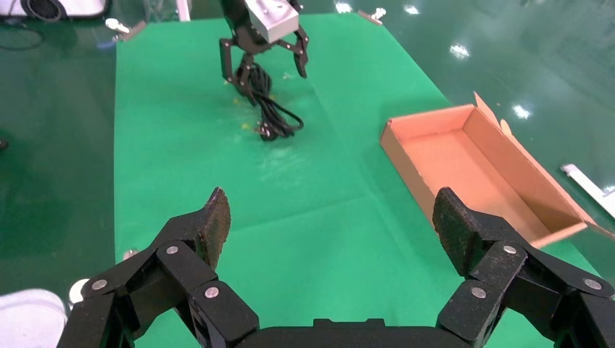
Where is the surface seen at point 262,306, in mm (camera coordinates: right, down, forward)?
(-52, 140, 344)

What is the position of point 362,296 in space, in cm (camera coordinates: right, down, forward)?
(6.1, 13.8, 36.8)

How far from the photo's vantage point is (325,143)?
510 mm

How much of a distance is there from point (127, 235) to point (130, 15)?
87.69 inches

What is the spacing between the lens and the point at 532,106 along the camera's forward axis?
1.924 meters

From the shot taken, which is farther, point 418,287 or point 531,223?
point 531,223

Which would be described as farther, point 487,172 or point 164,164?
point 487,172

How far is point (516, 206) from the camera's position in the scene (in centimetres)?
48.5

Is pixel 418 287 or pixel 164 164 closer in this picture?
pixel 418 287

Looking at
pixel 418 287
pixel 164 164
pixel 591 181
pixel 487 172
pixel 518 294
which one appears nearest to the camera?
pixel 518 294

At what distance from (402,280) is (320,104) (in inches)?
13.01

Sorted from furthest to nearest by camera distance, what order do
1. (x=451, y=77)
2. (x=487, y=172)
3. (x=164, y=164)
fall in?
1. (x=451, y=77)
2. (x=487, y=172)
3. (x=164, y=164)

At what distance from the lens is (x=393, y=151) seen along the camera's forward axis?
1.619 ft

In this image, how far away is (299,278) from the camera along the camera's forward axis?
0.369 metres

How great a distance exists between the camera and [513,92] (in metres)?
1.983

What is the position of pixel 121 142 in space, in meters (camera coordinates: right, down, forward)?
(-0.271, -0.051, 0.453)

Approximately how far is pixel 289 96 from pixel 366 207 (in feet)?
0.833

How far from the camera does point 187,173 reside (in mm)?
437

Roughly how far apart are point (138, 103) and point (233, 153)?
18.6cm

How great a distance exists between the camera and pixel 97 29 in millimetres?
1850

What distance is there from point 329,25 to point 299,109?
0.335 meters

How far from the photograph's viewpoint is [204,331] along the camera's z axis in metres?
0.079

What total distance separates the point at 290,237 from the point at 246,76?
0.918 feet
